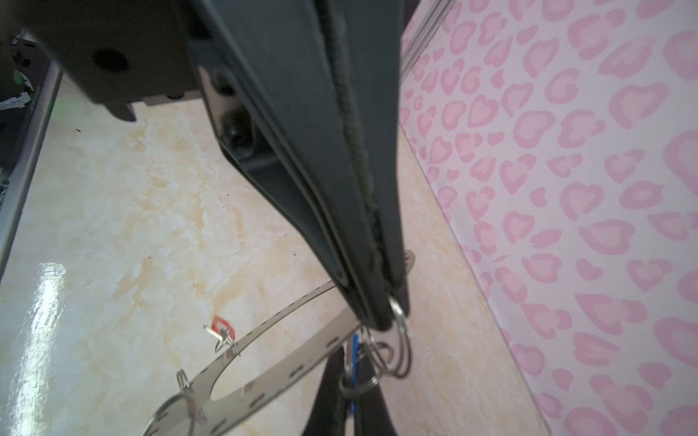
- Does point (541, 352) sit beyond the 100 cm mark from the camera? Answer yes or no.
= No
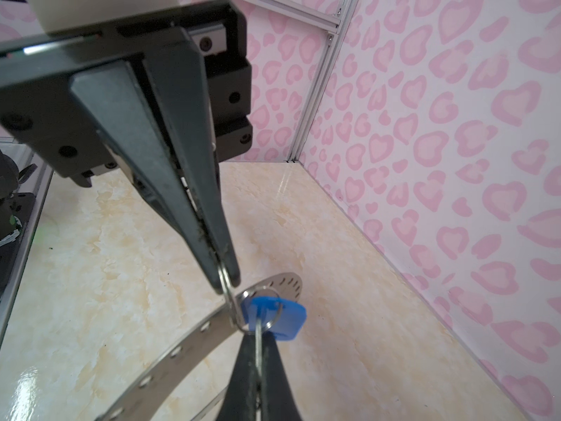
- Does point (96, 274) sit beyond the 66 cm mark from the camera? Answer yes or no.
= No
